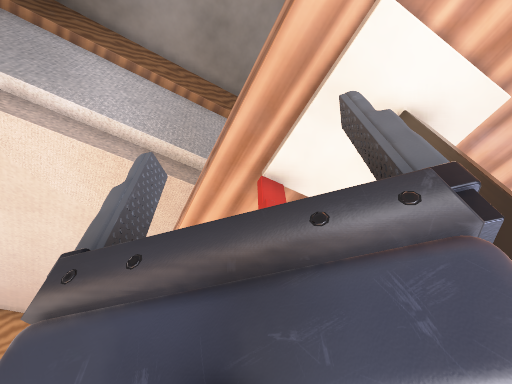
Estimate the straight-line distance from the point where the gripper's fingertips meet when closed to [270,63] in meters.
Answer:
0.153

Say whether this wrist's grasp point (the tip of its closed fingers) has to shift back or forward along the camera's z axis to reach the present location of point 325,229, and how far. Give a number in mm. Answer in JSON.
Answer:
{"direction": "back", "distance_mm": 93}

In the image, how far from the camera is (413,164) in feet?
0.273

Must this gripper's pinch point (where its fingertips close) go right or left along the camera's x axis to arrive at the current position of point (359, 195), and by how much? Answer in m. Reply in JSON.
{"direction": "right", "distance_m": 0.032}

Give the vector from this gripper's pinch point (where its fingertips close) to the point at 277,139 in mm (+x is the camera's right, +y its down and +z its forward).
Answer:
(33, -34, 167)

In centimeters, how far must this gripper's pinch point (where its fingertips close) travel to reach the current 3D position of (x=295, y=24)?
16.3

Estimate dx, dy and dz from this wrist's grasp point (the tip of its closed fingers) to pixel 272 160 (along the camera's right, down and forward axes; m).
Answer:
(0.027, -0.009, 0.174)

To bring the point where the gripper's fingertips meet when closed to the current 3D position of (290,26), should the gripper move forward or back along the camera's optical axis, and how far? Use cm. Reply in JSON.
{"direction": "forward", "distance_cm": 9.3}

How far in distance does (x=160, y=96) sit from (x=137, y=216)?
769mm

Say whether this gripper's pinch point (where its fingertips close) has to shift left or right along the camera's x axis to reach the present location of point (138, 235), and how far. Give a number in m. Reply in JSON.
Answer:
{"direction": "left", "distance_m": 0.049}

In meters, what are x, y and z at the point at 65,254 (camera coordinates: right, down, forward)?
(-0.072, 0.023, 0.097)

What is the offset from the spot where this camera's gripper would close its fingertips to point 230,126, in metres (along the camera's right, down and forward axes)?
(-0.024, -0.047, 0.156)

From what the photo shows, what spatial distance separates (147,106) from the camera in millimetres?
714

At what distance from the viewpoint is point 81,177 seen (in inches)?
24.26

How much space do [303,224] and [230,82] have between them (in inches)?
41.41

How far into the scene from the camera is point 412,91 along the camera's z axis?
27.4 centimetres

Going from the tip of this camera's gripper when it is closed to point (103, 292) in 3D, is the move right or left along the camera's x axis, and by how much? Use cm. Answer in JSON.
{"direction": "left", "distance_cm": 3.2}

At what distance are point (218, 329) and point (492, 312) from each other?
44 millimetres

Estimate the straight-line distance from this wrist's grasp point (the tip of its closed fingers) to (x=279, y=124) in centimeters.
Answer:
16.6

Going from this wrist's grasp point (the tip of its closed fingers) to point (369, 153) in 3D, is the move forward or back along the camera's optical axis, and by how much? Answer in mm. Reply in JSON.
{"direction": "back", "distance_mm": 42}
